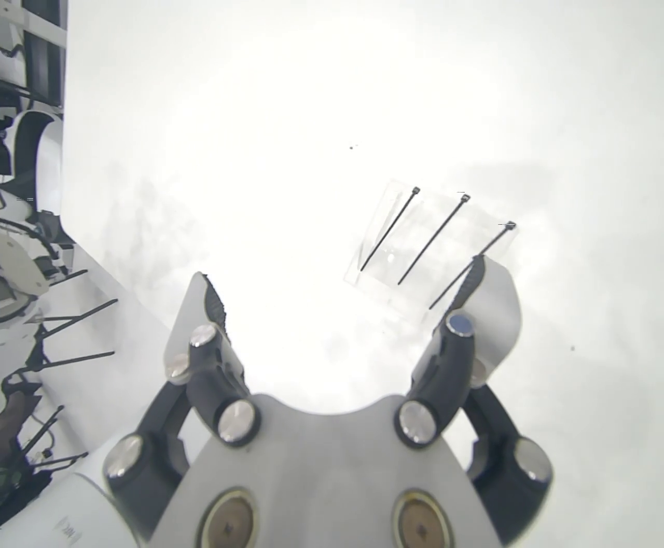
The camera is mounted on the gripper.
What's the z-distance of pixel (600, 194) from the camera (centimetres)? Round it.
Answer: Around 16 centimetres.
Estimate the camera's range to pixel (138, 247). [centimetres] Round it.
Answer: Roughly 39 centimetres.
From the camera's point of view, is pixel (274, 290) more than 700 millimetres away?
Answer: no
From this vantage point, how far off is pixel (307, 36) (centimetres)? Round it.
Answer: It's roughly 22 centimetres from the lens.
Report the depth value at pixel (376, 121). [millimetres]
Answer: Roughly 209 millimetres from the viewpoint.
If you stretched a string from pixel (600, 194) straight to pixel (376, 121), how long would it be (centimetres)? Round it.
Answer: I get 17 centimetres.
